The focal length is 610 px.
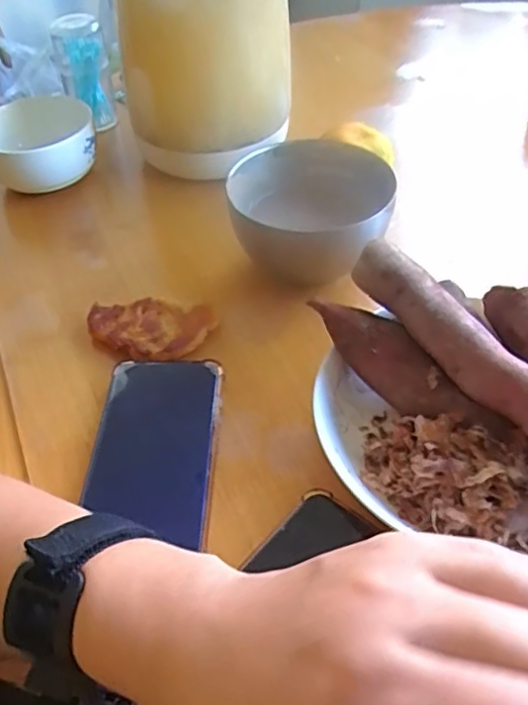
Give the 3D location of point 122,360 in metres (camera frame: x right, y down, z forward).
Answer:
(-0.095, 0.005, 0.399)

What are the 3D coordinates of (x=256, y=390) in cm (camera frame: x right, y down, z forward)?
(-0.5, 2.4, 38.9)

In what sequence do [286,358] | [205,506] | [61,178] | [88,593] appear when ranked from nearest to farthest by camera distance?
[88,593], [205,506], [286,358], [61,178]

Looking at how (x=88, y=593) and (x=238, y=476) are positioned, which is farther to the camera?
(x=238, y=476)

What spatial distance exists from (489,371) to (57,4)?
158.3cm

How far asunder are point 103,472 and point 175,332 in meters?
0.112

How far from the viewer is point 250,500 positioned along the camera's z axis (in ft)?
1.100

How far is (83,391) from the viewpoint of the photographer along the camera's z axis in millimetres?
396

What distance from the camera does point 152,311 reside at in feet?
1.386

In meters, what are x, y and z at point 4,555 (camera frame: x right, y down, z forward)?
(-0.116, 0.091, 0.264)

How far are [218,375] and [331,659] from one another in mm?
249

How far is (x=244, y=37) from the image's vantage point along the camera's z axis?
489mm

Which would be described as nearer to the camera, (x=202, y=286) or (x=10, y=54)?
(x=202, y=286)

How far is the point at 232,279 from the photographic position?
1.524ft

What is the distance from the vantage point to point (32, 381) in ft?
1.330

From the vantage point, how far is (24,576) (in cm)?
22.8

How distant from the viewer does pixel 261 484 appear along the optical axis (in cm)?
34.3

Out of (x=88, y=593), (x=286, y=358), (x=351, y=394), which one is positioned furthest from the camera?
(x=286, y=358)

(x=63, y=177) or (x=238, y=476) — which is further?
(x=63, y=177)

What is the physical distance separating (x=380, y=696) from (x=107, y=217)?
1.535 ft

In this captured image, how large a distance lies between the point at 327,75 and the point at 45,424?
580 mm

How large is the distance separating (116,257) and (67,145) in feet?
0.380

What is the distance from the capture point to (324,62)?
746 mm
